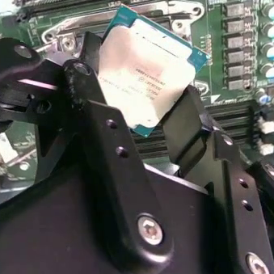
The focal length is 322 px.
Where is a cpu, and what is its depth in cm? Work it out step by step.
Location: (150, 77)
Edge pixels: (100, 49), (178, 97)
Span in the image = √((178 − 100)² + (97 − 49)²) = 92 px
True span ≈ 4.3 cm
Depth = focal length × true span / span in the image = 322 × 4.3 / 92 = 15.0 cm
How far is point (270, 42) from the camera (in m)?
0.21
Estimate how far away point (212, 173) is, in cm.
10.5
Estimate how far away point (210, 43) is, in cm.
20.9
